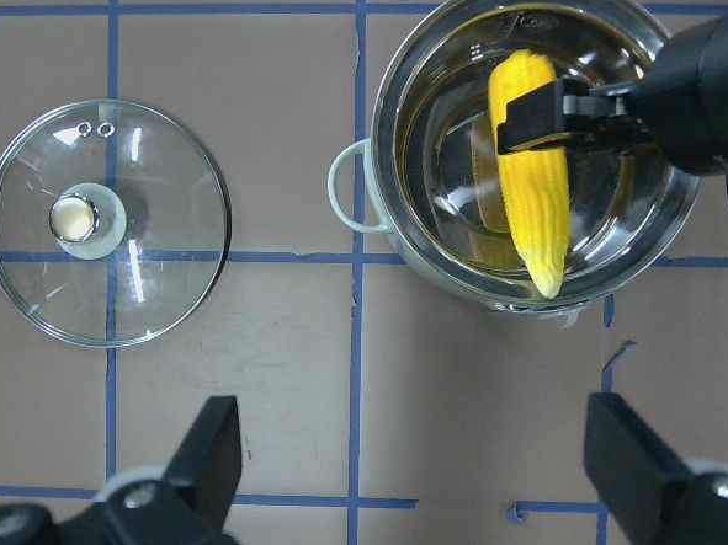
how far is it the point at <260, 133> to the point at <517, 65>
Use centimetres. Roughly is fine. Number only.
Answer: 25
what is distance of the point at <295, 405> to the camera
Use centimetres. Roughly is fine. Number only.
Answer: 56
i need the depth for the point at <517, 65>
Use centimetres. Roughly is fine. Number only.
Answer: 44
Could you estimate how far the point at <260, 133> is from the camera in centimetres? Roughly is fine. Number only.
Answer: 55
